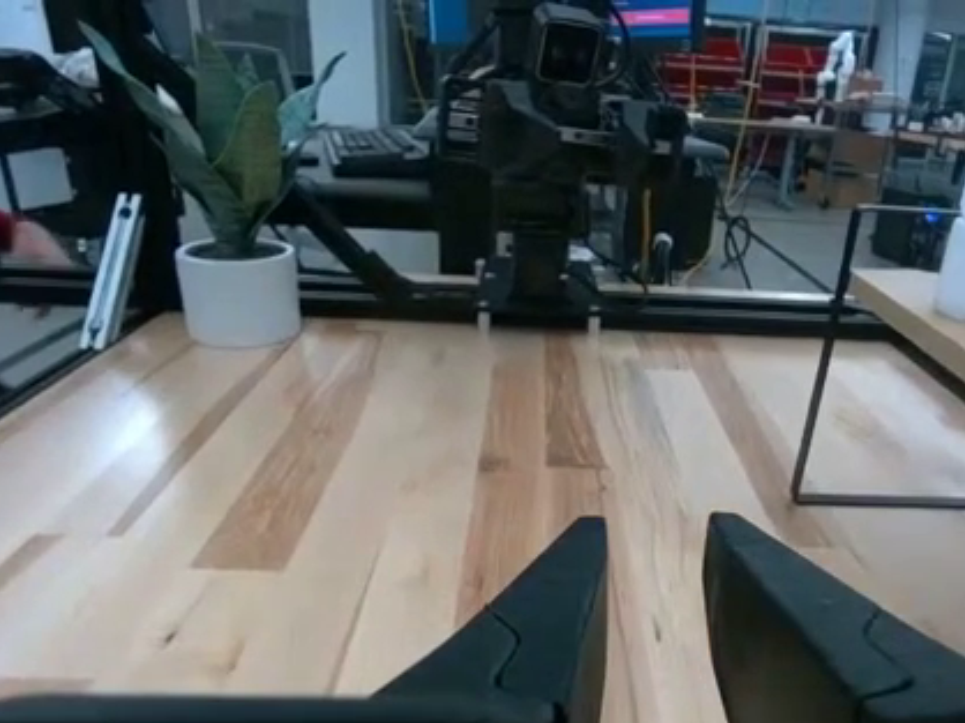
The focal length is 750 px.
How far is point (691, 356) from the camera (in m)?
0.643
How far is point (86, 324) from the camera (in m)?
0.666
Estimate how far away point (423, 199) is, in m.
1.382
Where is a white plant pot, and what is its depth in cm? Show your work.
Pixel: (241, 292)
Edges: (183, 294), (296, 294)
Apparent size = 296 - 183 = 113 px
Physical size ~ 9.8 cm
Depth = focal length * physical size / apparent size = 750 * 9.8 / 113 = 65.0 cm
